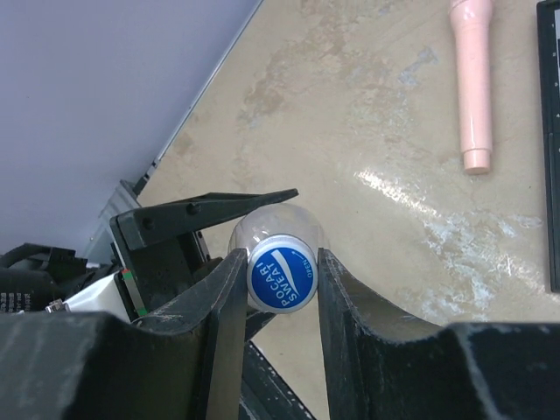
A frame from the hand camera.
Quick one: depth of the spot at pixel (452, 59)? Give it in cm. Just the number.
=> 43.2
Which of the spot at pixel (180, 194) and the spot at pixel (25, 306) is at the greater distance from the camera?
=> spot at pixel (180, 194)
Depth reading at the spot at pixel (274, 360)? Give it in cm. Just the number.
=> 45.9
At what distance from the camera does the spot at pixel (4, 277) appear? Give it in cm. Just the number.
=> 19.7
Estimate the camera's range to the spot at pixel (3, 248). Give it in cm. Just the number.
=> 62.7
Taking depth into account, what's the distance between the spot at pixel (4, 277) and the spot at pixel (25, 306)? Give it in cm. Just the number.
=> 2.0
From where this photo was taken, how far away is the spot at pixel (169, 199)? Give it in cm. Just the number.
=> 64.0
